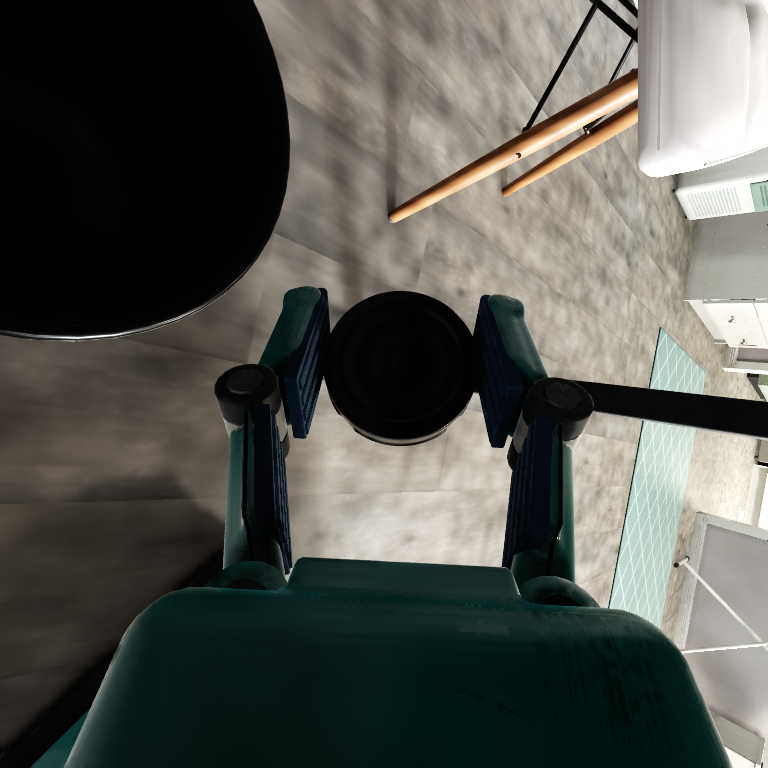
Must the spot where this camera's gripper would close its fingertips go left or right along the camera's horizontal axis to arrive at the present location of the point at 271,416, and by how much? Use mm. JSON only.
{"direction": "left", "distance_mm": 31}

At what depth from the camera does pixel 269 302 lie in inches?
24.44

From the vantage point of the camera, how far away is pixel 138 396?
517 millimetres

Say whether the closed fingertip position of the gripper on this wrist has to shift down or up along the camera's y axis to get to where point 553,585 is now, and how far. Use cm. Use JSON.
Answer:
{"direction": "down", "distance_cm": 4.4}

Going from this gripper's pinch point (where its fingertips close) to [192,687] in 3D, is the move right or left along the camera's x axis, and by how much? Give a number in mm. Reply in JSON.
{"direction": "left", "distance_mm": 26}

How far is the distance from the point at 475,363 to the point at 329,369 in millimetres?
45

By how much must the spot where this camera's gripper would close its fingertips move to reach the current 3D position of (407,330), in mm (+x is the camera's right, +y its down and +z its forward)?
(2, -5, 2)

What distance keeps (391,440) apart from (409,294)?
48 millimetres

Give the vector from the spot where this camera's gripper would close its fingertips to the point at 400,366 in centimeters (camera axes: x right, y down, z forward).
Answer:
(0.0, 0.7, -0.2)

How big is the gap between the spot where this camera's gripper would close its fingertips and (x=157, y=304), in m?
0.22

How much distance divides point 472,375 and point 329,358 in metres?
0.04

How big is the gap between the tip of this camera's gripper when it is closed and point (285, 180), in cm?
23.7

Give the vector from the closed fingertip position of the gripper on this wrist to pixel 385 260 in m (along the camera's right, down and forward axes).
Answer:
(-0.003, -0.208, 0.630)

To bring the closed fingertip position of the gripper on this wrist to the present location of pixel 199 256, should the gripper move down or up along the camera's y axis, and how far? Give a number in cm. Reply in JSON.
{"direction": "up", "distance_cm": 8.9}

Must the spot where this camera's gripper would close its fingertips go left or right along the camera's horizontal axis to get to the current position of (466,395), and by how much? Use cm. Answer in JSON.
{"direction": "right", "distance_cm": 2.0}

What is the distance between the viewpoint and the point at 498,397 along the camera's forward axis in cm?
11.3

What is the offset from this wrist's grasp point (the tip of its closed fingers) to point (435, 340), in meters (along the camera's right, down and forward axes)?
(0.011, -0.002, 0.001)

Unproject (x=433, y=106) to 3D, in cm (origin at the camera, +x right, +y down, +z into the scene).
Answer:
(9.3, -52.0, 80.2)

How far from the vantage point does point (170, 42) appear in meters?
0.33

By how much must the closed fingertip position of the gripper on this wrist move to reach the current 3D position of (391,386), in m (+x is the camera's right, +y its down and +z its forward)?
(-0.003, 0.013, -0.003)
